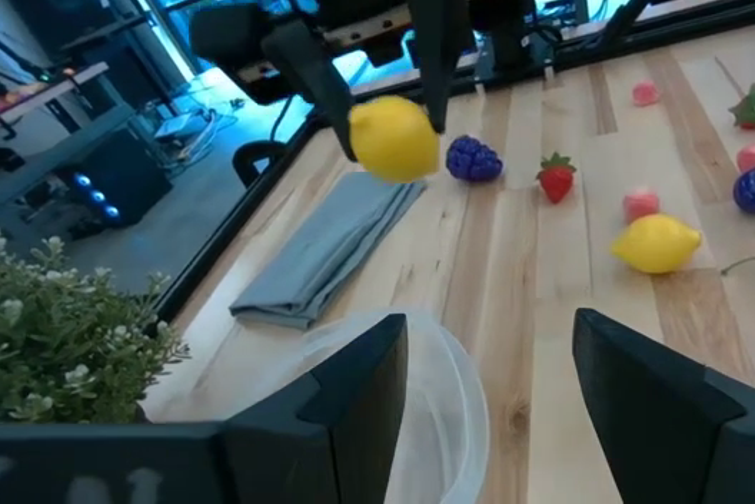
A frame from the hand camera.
Operator: Tell me if the tool tip is pointed at the red strawberry at (556, 175) with no more than 4.5 cm of miss.
Robot: no
Operator: Within 3 cm, is the end effector aimed at the yellow lemon at (393, 138)?
Robot: no
Operator: Along the approach axis only, how far from the fingertips to the yellow lemon at (393, 138)?
Robot: 13.7 cm
Operator: Should the hand be moved left or right to match up with the grey-blue cloth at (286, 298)?
Robot: left
